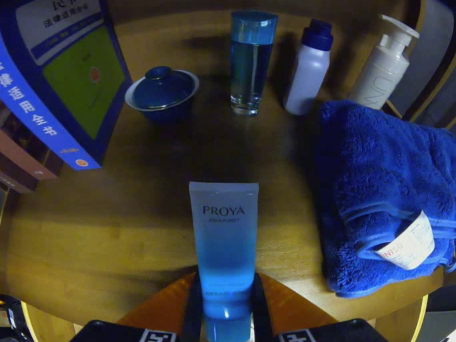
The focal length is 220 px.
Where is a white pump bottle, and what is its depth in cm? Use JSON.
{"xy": [385, 67], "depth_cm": 14.3}
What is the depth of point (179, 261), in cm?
16.3
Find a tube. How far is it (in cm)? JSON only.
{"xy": [222, 200], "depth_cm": 10.6}
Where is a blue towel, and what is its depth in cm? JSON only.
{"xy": [391, 170], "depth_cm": 11.6}
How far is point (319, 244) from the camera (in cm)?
16.8
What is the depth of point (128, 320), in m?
0.073
